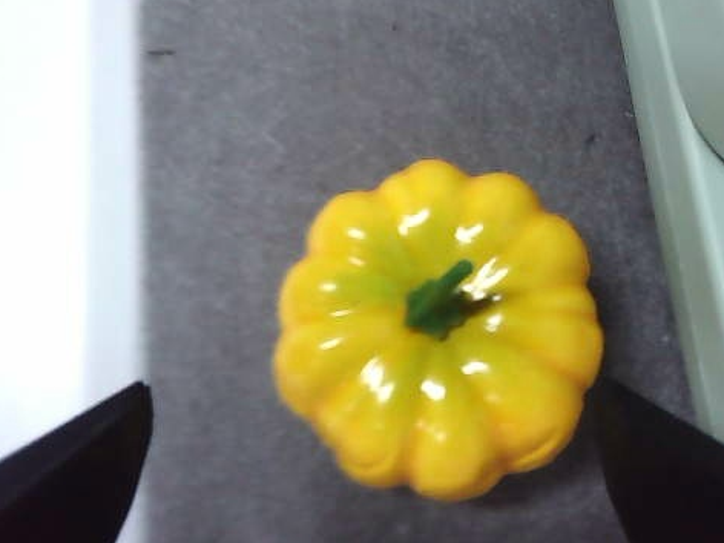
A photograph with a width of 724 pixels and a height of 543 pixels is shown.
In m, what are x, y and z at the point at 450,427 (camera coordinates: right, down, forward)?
(0.019, 0.033, 0.149)

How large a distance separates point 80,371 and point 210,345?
0.129 feet

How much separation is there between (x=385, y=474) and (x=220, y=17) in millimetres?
160

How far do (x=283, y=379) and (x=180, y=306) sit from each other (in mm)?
61

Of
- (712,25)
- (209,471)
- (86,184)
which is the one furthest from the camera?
(86,184)

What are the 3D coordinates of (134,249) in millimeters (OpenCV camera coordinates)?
(-71, -7, 217)

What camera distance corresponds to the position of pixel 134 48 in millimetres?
231

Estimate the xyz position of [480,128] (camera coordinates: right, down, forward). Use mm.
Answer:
(38, -46, 217)

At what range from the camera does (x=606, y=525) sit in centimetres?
19.1

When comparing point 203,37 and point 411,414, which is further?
point 203,37

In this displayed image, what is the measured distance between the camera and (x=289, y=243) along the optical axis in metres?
0.213

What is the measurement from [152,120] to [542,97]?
0.126 meters

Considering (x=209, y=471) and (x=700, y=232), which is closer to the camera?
(x=700, y=232)

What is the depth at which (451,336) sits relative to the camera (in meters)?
0.154

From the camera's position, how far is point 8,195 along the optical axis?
22.4cm

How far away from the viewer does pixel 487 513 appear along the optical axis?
7.65 inches

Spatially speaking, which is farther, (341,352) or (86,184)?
(86,184)

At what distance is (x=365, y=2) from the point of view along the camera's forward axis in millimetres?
229

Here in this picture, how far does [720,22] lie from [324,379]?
112 mm

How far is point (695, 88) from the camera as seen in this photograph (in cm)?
14.9

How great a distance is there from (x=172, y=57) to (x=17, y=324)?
0.098 m

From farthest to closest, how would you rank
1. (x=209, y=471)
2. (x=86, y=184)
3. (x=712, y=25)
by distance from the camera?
(x=86, y=184) → (x=209, y=471) → (x=712, y=25)

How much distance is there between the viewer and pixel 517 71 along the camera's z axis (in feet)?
0.721
